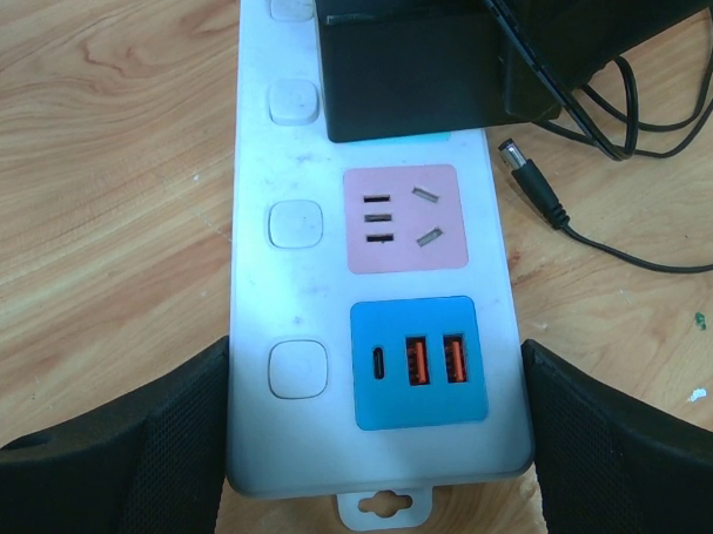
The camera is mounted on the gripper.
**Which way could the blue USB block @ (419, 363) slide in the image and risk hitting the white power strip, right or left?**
left

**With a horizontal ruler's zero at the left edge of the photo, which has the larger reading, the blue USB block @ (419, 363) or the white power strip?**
the blue USB block

